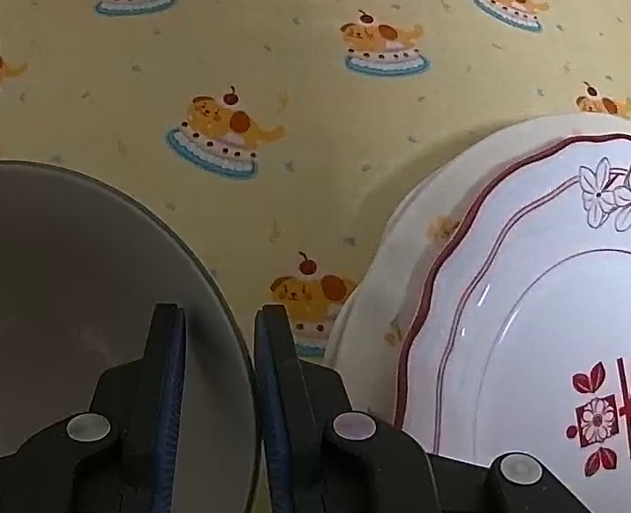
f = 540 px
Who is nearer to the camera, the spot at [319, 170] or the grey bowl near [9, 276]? the grey bowl near [9, 276]
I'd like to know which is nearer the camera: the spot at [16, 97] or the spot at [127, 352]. the spot at [127, 352]
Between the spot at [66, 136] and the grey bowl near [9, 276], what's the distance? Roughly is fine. about 3 inches
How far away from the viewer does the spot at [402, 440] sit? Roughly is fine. about 3 inches
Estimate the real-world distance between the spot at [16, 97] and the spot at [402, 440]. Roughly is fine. about 8 inches
